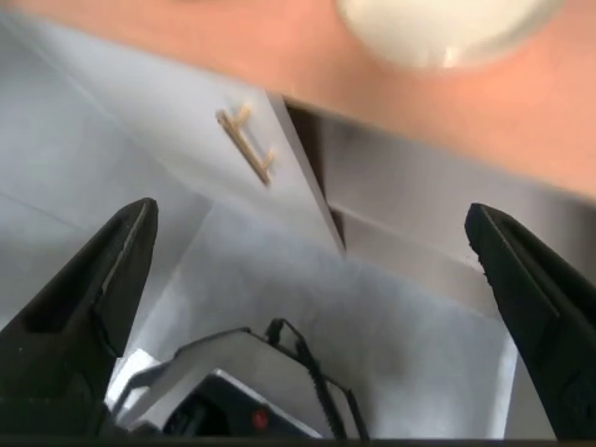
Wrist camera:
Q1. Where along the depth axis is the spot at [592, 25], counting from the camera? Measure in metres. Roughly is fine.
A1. Its depth is about 0.28 m.

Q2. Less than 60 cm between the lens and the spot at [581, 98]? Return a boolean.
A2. true

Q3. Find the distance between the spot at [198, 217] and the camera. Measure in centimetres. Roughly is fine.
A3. The camera is 108 cm from the spot at [198, 217].

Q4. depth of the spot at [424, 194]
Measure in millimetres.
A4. About 615 mm from the camera.

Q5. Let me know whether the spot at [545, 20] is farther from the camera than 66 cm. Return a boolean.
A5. false

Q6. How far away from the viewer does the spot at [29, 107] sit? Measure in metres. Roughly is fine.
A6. Roughly 0.65 m from the viewpoint.

